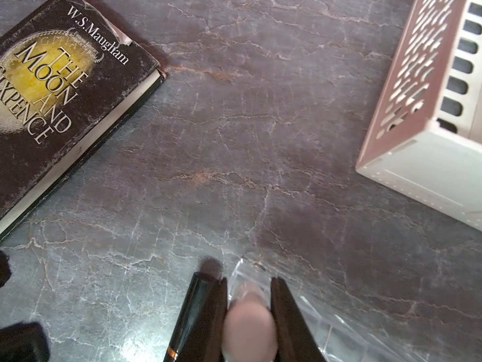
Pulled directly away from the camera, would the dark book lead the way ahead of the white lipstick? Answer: Yes
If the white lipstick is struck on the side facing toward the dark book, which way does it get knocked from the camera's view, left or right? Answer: Right
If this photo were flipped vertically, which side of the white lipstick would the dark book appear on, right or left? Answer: Left
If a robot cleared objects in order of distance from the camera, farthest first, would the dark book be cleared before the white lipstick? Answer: Yes
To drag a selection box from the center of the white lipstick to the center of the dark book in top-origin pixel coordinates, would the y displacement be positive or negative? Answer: Negative
